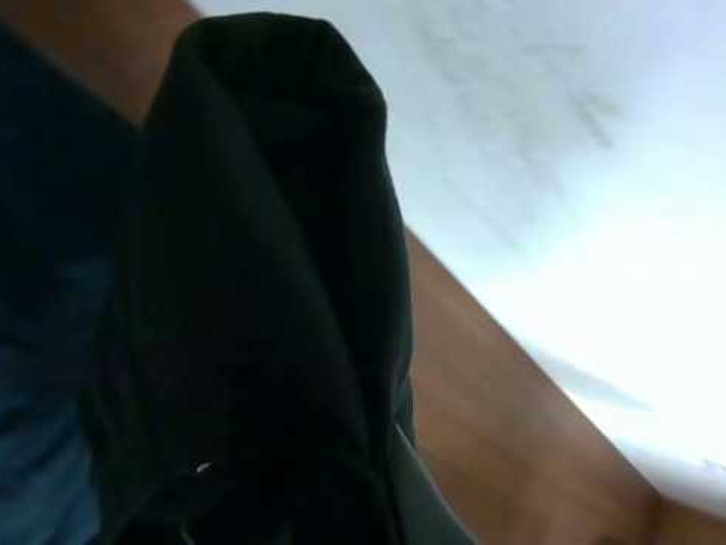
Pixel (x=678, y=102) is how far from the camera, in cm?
Approximately 20.9 centimetres.

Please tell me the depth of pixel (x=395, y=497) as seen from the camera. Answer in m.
0.065 metres from the camera.

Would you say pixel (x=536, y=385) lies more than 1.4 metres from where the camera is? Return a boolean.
False

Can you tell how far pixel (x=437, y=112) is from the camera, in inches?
Approximately 10.8 inches.

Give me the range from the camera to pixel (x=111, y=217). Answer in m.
I'd say 0.210 metres.

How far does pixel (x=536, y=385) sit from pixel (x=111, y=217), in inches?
About 20.4 inches.

